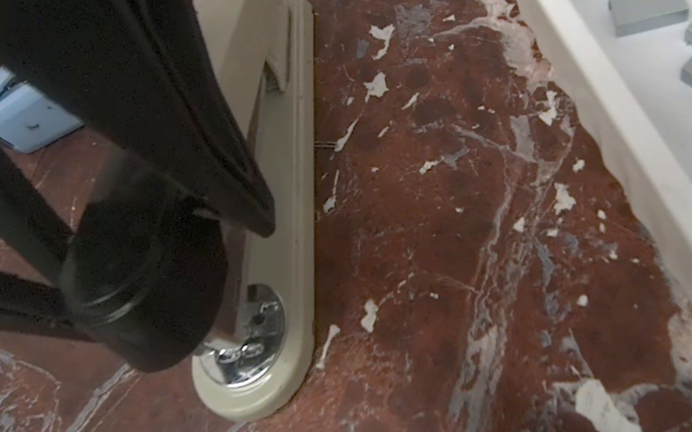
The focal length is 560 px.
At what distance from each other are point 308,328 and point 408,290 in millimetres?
31

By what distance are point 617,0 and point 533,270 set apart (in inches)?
3.69

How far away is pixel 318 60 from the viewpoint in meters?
0.225

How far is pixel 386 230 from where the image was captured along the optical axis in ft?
0.601

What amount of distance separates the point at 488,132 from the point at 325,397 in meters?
0.091

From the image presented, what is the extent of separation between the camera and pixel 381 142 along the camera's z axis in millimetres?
198

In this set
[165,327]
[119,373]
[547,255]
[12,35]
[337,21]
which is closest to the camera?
[12,35]

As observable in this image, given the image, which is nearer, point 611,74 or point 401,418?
point 611,74

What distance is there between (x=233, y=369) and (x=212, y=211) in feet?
0.151

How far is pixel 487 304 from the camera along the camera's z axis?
16.1 centimetres

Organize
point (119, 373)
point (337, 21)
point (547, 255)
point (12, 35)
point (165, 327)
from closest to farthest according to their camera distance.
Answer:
point (12, 35) < point (165, 327) < point (547, 255) < point (119, 373) < point (337, 21)

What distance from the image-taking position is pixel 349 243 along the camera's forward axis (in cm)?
18.7

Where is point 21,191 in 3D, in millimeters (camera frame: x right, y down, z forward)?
(-80, -7, 159)

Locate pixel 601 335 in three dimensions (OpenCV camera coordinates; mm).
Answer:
(69, 30, 145)

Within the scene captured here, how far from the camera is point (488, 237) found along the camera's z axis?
0.168 m

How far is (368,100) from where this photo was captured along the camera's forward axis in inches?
8.14

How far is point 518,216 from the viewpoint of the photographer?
16.7 centimetres

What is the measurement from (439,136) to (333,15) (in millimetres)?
79

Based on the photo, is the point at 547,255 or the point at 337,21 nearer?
the point at 547,255

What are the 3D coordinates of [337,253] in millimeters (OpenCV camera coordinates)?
(-1, 11, 187)

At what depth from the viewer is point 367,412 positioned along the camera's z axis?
163mm

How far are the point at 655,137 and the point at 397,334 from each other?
0.097 meters
